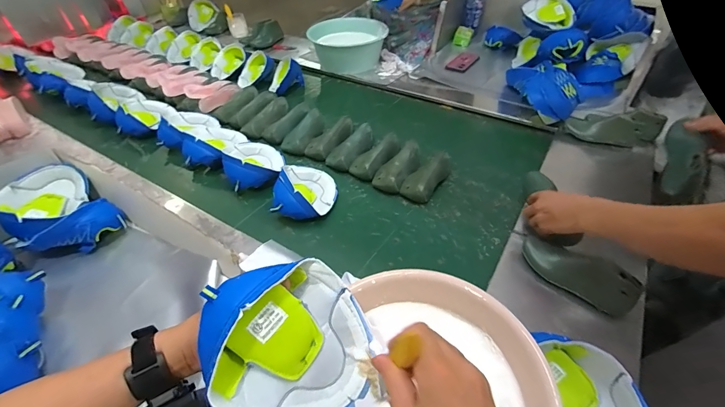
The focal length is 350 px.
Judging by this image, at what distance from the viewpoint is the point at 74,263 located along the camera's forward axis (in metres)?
0.698

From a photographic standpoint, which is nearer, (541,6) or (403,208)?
(403,208)

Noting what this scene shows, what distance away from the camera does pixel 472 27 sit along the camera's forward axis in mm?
1562

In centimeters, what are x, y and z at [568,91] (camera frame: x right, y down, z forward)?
(61.1, -33.1, 103.1)

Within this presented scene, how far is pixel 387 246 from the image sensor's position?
0.768 metres

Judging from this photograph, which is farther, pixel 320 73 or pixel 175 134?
pixel 320 73

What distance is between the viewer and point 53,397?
1.014 feet

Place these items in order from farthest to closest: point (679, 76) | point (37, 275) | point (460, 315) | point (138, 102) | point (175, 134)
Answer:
point (679, 76) → point (138, 102) → point (175, 134) → point (37, 275) → point (460, 315)

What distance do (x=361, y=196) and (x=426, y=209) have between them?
0.550 ft

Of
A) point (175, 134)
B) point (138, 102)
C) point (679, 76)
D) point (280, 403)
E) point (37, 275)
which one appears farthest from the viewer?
point (679, 76)

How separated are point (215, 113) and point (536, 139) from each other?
1.020 metres

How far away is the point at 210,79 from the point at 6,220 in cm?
78.6

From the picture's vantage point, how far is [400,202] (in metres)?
0.870

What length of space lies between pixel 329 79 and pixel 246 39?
1.707ft

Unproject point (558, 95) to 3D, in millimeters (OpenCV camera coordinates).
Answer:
(565, -310, 1004)

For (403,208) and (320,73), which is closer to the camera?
(403,208)

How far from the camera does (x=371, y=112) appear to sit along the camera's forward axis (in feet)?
4.015

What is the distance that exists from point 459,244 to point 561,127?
554 millimetres

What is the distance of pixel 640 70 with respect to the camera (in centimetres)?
138.8

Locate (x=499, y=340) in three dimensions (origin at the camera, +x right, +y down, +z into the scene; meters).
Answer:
(0.186, 0.186, 0.471)

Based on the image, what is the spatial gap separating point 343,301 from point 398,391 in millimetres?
123

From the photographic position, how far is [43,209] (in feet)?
2.444

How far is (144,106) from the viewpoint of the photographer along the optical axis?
115.8cm
